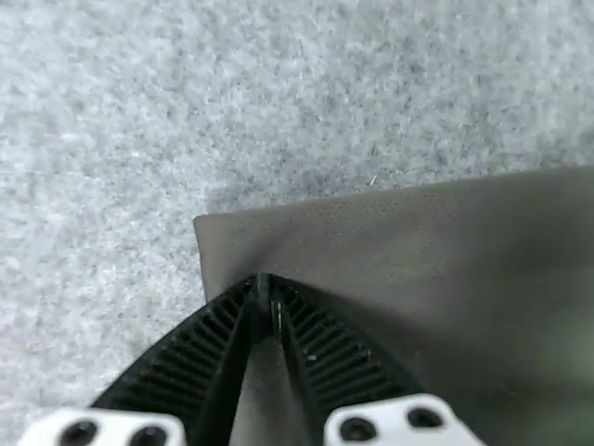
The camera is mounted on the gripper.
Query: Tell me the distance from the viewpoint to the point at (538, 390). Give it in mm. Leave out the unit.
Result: 129
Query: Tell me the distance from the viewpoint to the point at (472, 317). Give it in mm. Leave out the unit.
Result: 124
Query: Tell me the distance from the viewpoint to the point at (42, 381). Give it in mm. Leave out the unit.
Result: 129
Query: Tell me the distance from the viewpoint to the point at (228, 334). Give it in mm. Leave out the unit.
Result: 103
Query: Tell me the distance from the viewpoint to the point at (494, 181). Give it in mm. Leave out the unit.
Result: 117
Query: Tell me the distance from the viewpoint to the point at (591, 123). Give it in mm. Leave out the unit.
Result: 122
